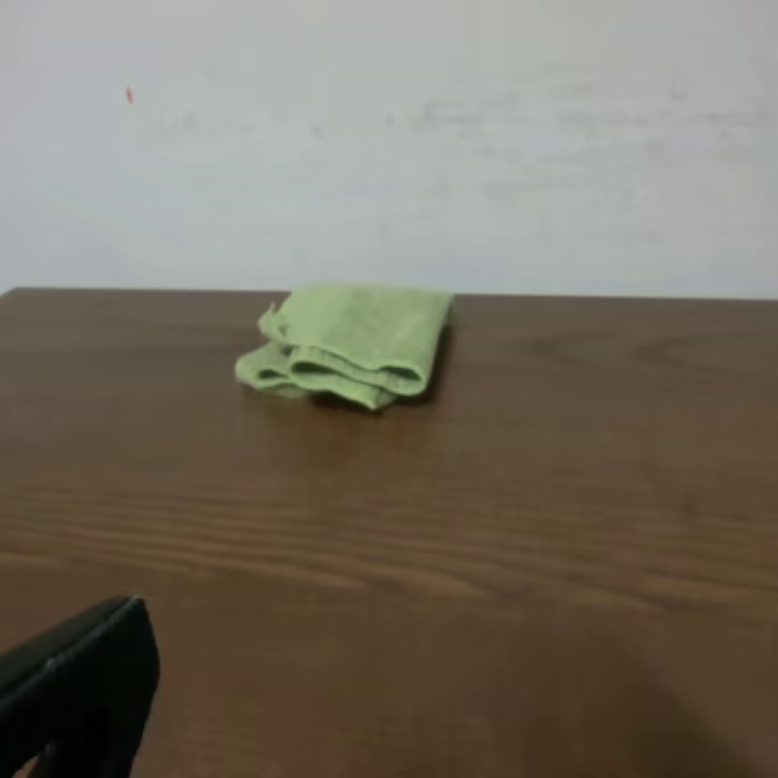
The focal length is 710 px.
Prompt: Right or left: which way to slide the gripper toward the cloth at (351, 333)?
a: left
b: right
Response: a

Prompt: From the fingertips, how far forward (along the gripper axis) is the cloth at (351, 333)?
a: 0.570 m
b: 0.375 m
Response: b

